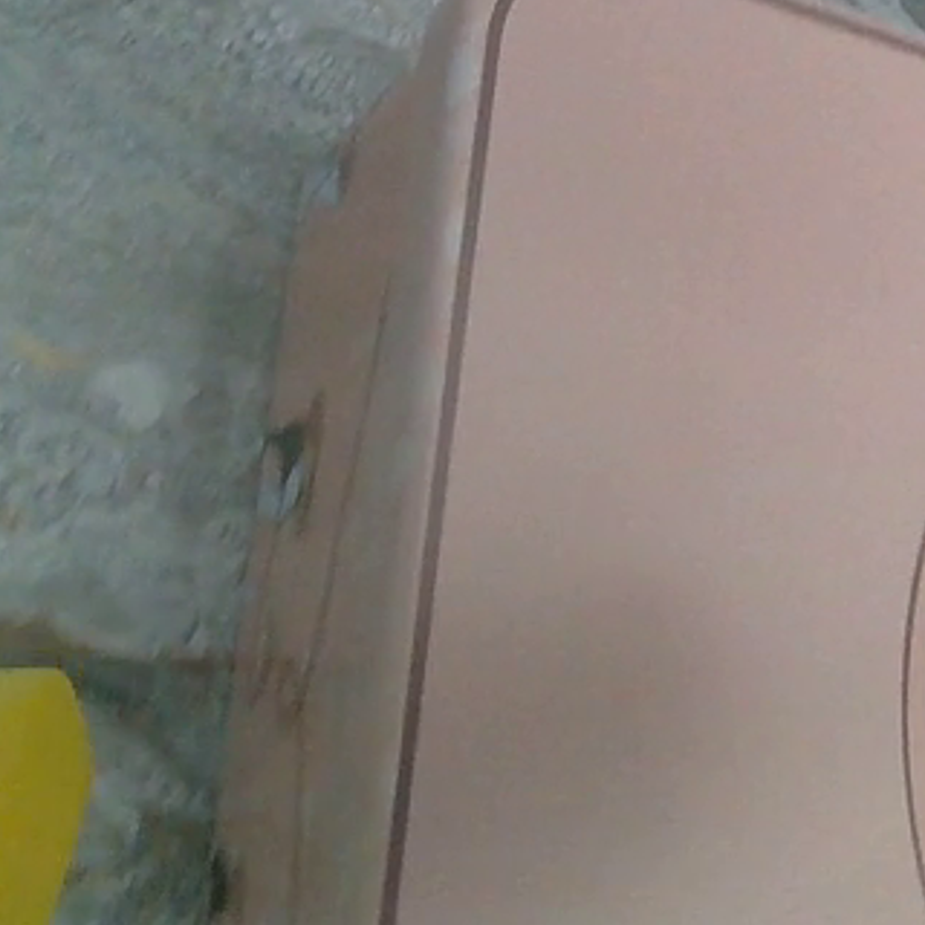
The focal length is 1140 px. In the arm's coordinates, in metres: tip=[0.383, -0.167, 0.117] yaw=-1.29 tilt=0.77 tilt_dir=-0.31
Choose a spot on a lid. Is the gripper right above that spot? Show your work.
Lid: pixel (703, 481)
Where the gripper would land: (533, 703)
Offset right in the image ≈ 0.019 m
Offset up in the image ≈ 0.022 m
Image right, in the arm's axes = (cos(yaw), sin(yaw)) = (cos(-1.29), sin(-1.29)) = (0.277, -0.961)
Image up, in the arm's axes = (-sin(yaw), cos(yaw)) = (0.961, 0.277)
Move = offset right × image right + offset up × image up = 0.019 × (0.277, -0.961) + 0.022 × (0.961, 0.277) = (0.026, -0.012) m
Target = tip + move = (0.383, -0.167) + (0.026, -0.012) = (0.409, -0.179) m
Distance to move = √(0.026² + (-0.012)²) = 0.029 m
Lined up (within 0.02 m)? 0.029 ≥ 0.02, so no
